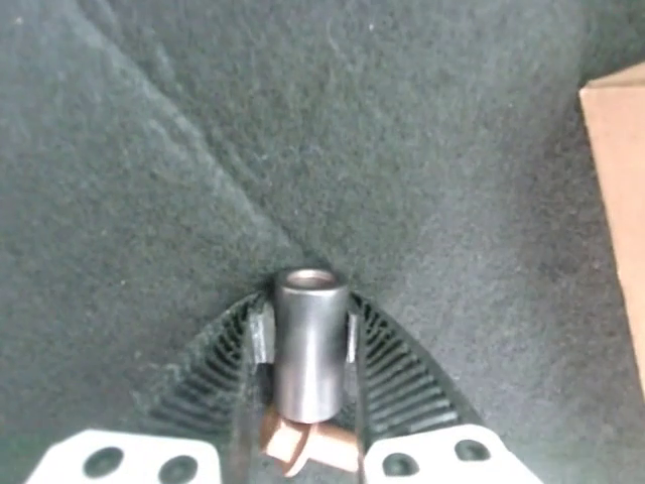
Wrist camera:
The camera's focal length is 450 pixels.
the dark grey sleeve located at x=310, y=344 length estimate (cm) = 4.2
the dark grey sleeve located at x=310, y=344 measured width (cm) = 2.0
